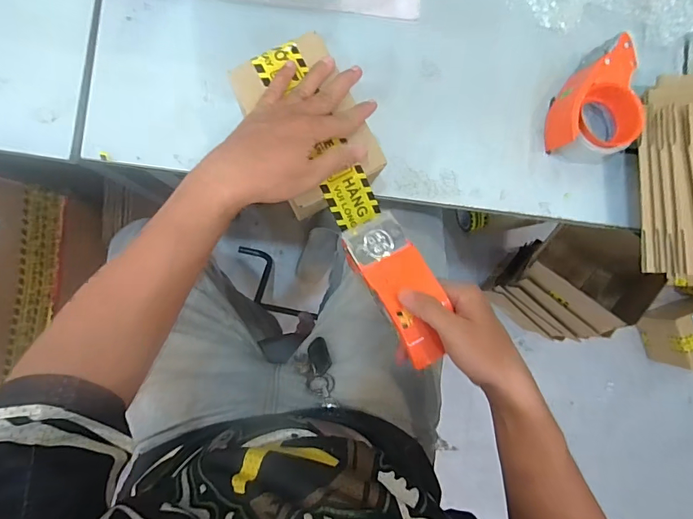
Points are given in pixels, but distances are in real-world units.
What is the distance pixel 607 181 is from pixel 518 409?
36.2 cm

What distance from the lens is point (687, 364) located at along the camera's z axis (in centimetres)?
124.2

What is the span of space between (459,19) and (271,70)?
0.895ft

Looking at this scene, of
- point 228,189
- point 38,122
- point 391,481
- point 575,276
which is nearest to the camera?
point 228,189

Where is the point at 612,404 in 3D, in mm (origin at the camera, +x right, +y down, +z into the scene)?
(879, 478, 1393)

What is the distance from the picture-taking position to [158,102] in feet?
1.660

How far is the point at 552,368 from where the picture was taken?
1.378 metres

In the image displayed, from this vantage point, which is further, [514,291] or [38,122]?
[514,291]

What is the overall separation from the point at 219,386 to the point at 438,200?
35.3 centimetres

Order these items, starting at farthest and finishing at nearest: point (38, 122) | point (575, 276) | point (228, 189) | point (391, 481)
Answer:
1. point (575, 276)
2. point (38, 122)
3. point (391, 481)
4. point (228, 189)

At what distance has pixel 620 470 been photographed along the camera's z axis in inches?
55.46

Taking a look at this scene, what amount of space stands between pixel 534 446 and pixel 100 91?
597 millimetres

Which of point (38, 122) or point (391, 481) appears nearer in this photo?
point (391, 481)

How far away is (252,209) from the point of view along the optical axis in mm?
1255

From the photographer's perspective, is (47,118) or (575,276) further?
(575,276)

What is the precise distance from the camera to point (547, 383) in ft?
4.563

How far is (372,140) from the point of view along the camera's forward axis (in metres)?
0.426

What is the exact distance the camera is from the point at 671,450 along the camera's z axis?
4.582 ft

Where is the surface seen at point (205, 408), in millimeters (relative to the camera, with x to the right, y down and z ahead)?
(-162, 172, 485)

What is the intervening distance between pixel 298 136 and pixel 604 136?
1.458ft

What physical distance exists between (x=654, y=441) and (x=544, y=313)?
0.788 m

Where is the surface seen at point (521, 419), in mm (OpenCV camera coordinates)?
(152, 139, 367)

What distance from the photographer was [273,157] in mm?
340
